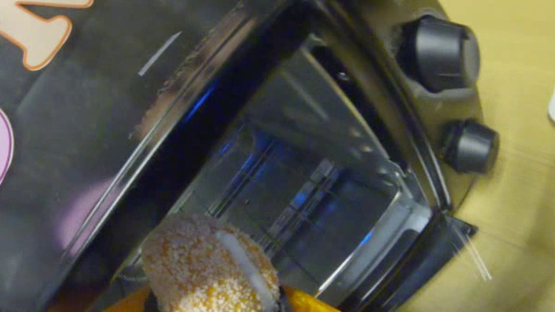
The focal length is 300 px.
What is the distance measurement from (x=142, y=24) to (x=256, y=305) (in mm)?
548

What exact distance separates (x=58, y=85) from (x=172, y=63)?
0.219 metres

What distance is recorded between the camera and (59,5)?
14.15 inches

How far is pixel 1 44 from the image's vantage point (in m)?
0.322

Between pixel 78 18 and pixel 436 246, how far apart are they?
1.983 feet

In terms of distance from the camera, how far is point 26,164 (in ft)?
1.407

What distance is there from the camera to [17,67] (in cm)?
35.8

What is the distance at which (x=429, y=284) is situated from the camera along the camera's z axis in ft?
0.543

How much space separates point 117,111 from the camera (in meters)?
0.495

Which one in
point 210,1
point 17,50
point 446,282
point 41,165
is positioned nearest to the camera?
point 446,282

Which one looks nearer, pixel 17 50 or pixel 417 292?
pixel 417 292

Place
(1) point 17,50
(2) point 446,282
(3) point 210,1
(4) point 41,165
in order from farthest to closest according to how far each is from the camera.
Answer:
(3) point 210,1
(4) point 41,165
(1) point 17,50
(2) point 446,282

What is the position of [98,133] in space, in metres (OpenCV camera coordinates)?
(-0.329, -0.052, 0.491)

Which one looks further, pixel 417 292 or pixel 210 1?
pixel 210 1

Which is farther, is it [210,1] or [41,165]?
[210,1]

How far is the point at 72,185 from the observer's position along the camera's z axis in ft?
1.624

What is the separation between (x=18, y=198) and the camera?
17.27 inches

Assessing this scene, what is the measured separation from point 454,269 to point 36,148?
635 millimetres

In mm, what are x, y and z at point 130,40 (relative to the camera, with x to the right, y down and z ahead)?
(-254, -245, 461)

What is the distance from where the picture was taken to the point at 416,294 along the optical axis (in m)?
0.165

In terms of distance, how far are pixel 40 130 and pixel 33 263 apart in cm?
38.4

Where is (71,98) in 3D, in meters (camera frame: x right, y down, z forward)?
(-0.361, -0.127, 0.439)

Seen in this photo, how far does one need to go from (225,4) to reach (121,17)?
0.685 ft
